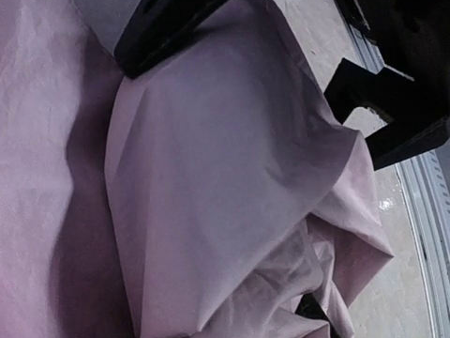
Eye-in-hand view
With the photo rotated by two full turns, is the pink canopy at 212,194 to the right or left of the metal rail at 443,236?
left
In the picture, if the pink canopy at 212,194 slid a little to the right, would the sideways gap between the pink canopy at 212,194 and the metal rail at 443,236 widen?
no
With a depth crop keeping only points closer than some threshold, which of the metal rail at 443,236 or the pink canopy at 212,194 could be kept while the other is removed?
the pink canopy
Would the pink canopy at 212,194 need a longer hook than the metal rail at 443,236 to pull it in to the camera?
no
